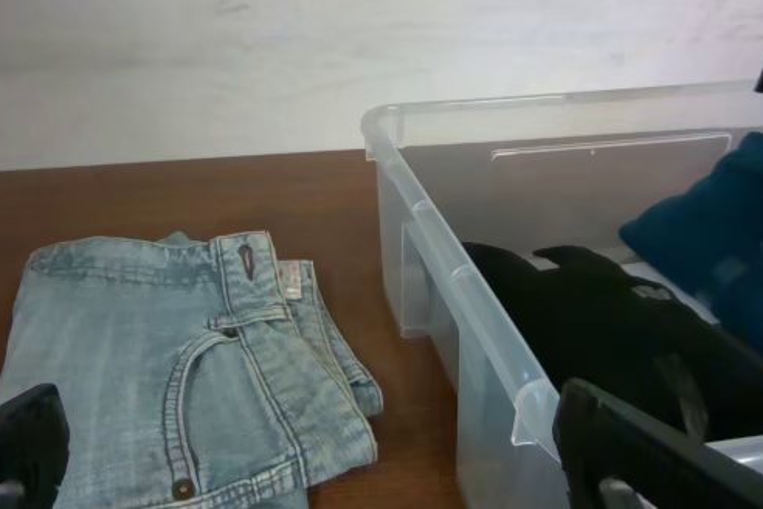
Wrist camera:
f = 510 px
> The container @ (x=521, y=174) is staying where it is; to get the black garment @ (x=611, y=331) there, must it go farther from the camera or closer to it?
farther
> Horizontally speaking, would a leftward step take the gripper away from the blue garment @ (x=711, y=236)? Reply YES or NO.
YES
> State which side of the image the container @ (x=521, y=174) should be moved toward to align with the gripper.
left
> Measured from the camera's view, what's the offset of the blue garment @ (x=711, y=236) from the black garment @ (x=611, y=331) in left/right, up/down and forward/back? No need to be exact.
right 0.13 m, then up 0.05 m, then forward 0.10 m
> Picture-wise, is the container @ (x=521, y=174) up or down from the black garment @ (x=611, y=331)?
up
